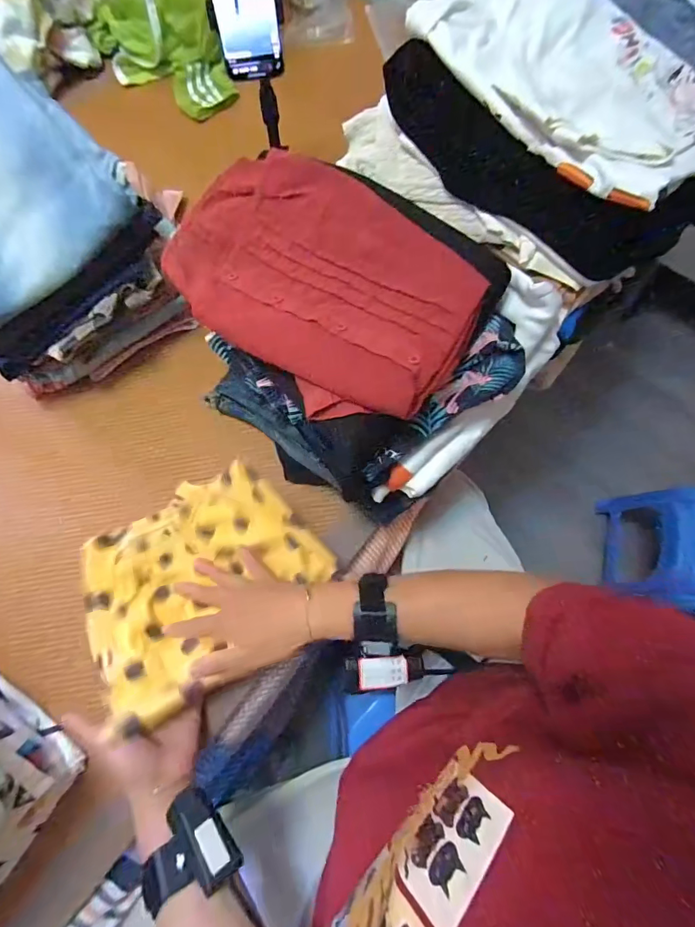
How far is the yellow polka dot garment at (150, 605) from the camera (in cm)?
48.8
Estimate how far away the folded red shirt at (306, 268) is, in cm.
42.5
